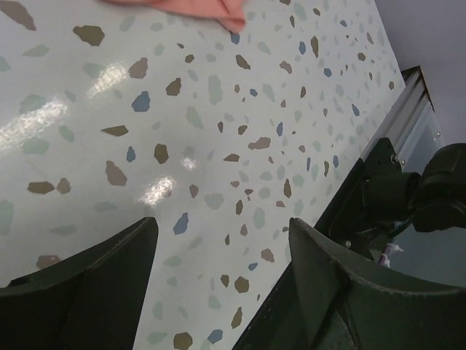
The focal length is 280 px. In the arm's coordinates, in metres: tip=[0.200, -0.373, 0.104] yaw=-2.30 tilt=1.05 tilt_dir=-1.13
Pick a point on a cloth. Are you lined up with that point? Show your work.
Cloth: pixel (227, 11)
Where the gripper would land if lowered straight down: (158, 215)
Offset right in the image ~ 0.060 m
Offset up in the image ~ 0.193 m
Image right, in the arm's axes = (cos(yaw), sin(yaw)) = (cos(-2.30), sin(-2.30)) = (-0.666, -0.746)
Image up, in the arm's axes = (-sin(yaw), cos(yaw)) = (0.746, -0.666)
Move = offset right * image right + offset up * image up = 0.060 * (-0.666, -0.746) + 0.193 * (0.746, -0.666) = (0.104, -0.173) m
New position = tip + move = (0.200, -0.373) + (0.104, -0.173) = (0.304, -0.546) m
Length of the move = sqrt(0.104**2 + (-0.173)**2) = 0.202 m
Lined up (within 0.02 m)? 0.202 >= 0.02, so no
